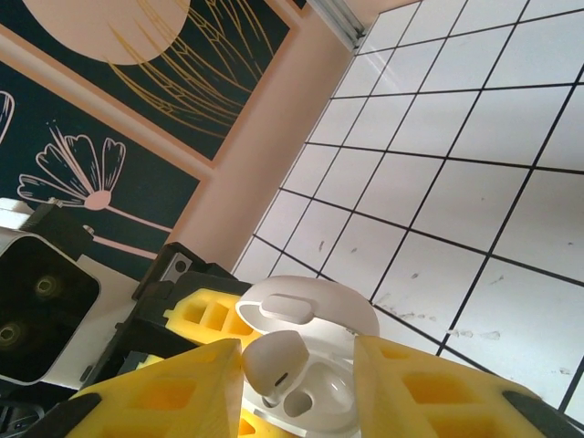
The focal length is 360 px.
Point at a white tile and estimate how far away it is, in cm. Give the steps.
Position in the image: (465, 209)
Edges: (450, 239), (486, 165)
Span in the image = √((486 − 450)² + (239 − 165)²) = 82 px
Physical span ≈ 9.3 cm
Depth = focal length × physical span ÷ span in the image = 360 × 9.3 ÷ 82 = 40.8 cm
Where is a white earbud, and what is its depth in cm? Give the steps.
Position in the image: (276, 358)
Edges: (250, 385), (303, 342)
Span in the image = √((303 − 250)² + (385 − 342)²) = 68 px
Physical span ≈ 1.8 cm
Depth = focal length × physical span ÷ span in the image = 360 × 1.8 ÷ 68 = 9.5 cm
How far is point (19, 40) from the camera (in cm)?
49.6
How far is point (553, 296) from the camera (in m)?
0.30
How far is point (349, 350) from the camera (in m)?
0.10
